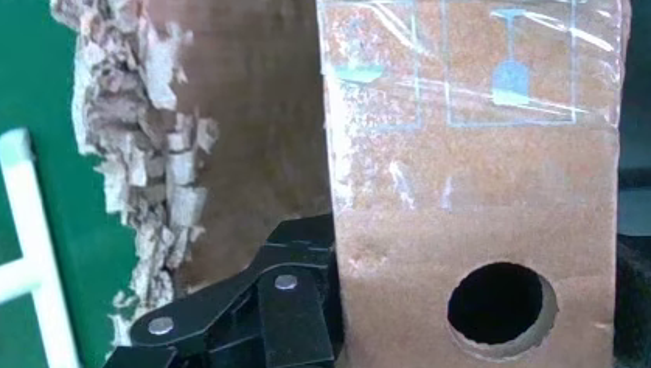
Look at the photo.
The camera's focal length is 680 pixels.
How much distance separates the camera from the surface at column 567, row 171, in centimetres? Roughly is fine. 12 centimetres
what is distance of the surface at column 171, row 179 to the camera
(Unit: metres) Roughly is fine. 0.22 metres
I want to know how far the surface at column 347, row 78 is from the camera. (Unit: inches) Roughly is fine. 5 inches
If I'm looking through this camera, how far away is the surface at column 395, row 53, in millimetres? 120 millimetres
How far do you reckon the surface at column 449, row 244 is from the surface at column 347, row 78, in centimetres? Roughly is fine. 4 centimetres
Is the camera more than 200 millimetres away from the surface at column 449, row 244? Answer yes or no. no
